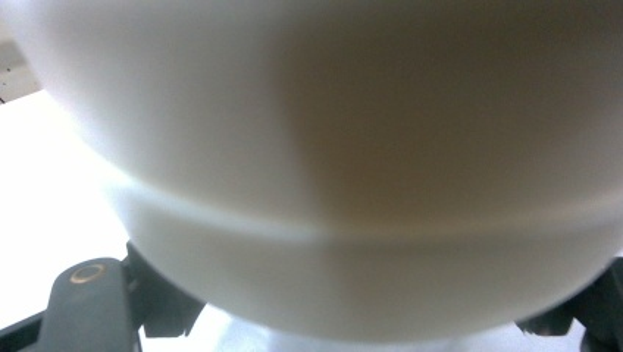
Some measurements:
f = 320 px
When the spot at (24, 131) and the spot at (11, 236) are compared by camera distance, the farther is the spot at (24, 131).
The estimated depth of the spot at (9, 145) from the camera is 0.196 m.
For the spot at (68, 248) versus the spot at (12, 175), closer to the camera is the spot at (68, 248).
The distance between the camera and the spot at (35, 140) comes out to 0.199 m.
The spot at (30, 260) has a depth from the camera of 0.139 m.
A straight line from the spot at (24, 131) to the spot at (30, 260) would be 0.162 m long.
